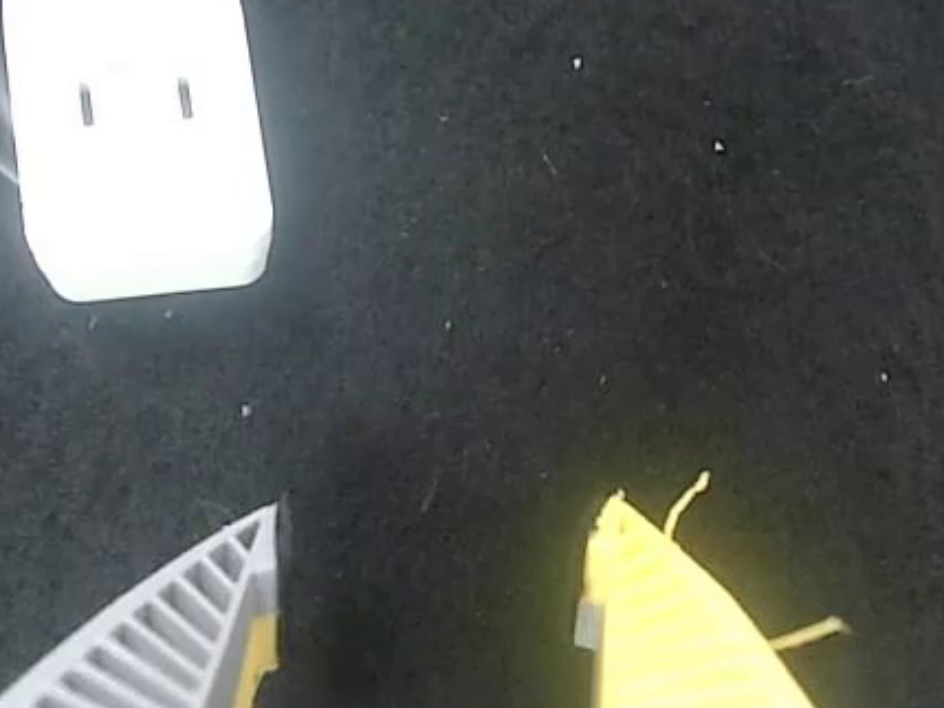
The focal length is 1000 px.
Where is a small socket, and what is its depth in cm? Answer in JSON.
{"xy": [137, 104], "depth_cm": 12.6}
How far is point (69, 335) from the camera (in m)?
0.14
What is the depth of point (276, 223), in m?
0.15
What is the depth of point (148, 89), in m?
0.13
